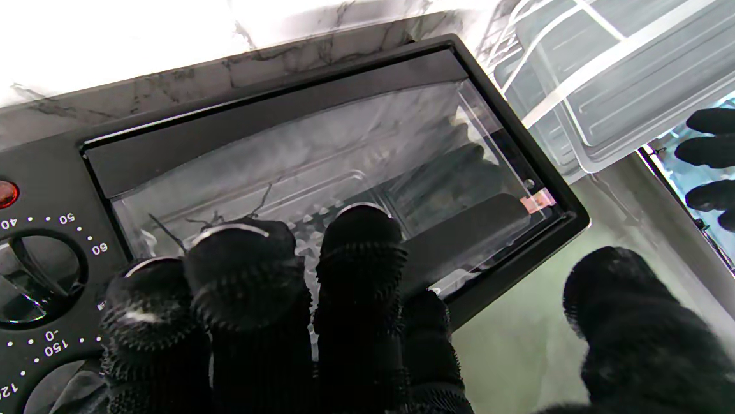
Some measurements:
### What depth does the camera see the surface at (46,2) at?
A) 26.0 centimetres B) 37.9 centimetres C) 17.8 centimetres D) 12.2 centimetres
D

### Estimate the camera's range to the surface at (451,59).
A) 50.5 centimetres B) 94.7 centimetres C) 26.9 centimetres
C

### Tell me the distance between the camera and the surface at (258,115).
A) 19.7 centimetres B) 9.1 centimetres
A

### How much distance separates the camera from the surface at (64,75)?
A) 1.5 centimetres B) 15.1 centimetres C) 3.2 centimetres D) 7.0 centimetres
B

### What is the depth value of the surface at (645,233)?
A) 107.3 centimetres B) 182.8 centimetres
A

### How far is the surface at (572,55) from where the picture was taken?
A) 43.9 centimetres B) 29.0 centimetres C) 19.2 centimetres
B

### Need depth of the surface at (672,200) from the camera.
A) 59.8 centimetres B) 130.6 centimetres C) 285.3 centimetres D) 27.4 centimetres
B

